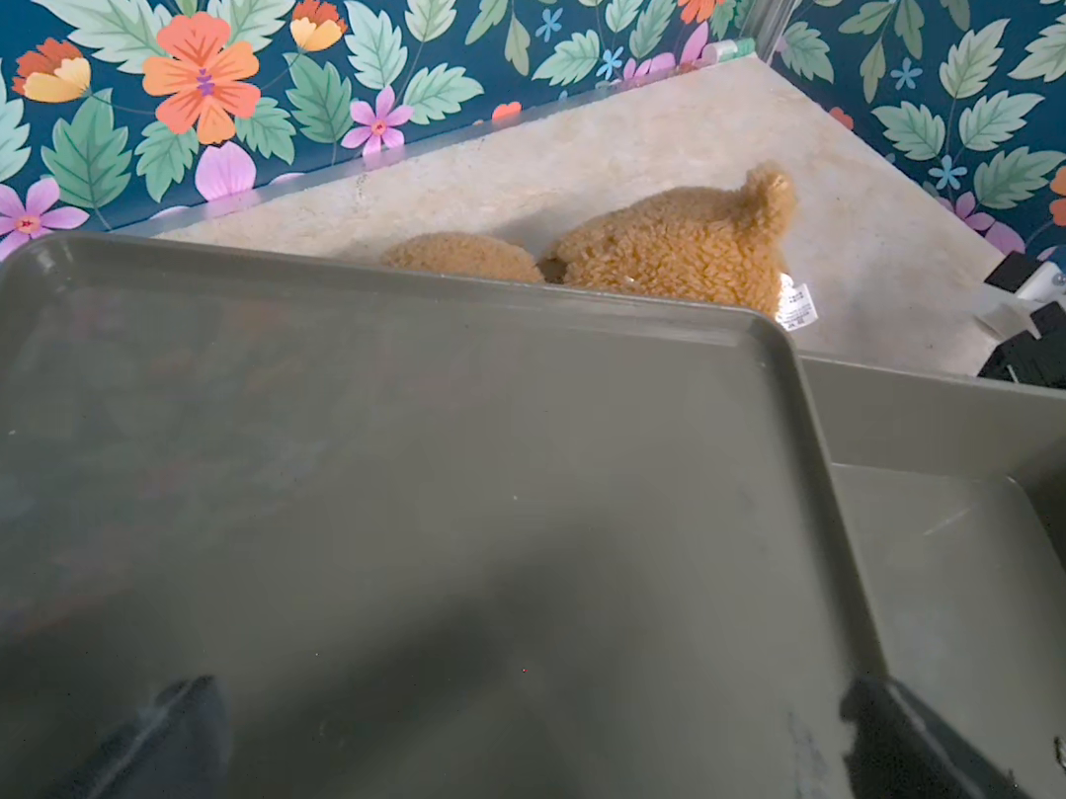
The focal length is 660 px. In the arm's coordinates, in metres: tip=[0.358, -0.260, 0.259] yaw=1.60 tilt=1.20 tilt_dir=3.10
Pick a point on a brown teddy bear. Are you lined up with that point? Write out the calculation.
Brown teddy bear: at (692, 245)
Where the gripper would land if it went straight down: (504, 779)
Offset right in the picture ~ 0.092 m
Offset up in the picture ~ 0.225 m
Picture right, in the arm's axes = (cos(yaw), sin(yaw)) = (cos(1.60), sin(1.60)) = (-0.029, 1.000)
Picture up, in the arm's axes = (-sin(yaw), cos(yaw)) = (-1.000, -0.029)
Move = offset right * picture right + offset up * picture up = 0.092 * (-0.029, 1.000) + 0.225 * (-1.000, -0.029) = (-0.228, 0.085) m
Goal = tip + move = (0.358, -0.260) + (-0.228, 0.085) = (0.130, -0.175) m
Distance to move = sqrt((-0.228)**2 + 0.085**2) = 0.243 m
Lined up (within 0.02 m)? 0.243 >= 0.02, so no
